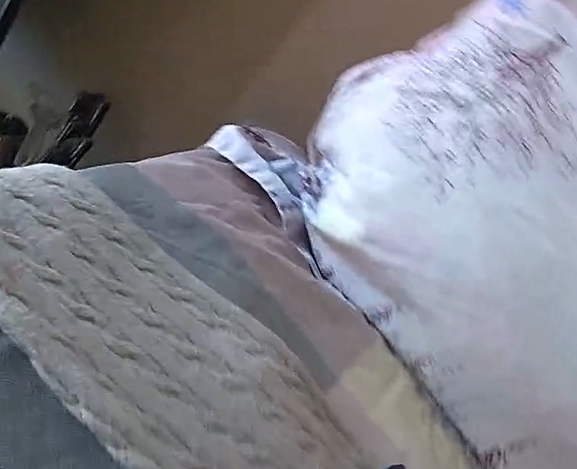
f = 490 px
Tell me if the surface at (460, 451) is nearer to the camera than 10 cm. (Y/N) N.
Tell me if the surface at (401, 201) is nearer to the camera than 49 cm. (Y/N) Y.
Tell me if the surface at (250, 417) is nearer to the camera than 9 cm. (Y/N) N.
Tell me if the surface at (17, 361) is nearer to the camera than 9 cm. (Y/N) N.
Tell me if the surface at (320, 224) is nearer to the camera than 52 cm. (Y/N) Y.
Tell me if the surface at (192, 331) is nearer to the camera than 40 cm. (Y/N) Y.
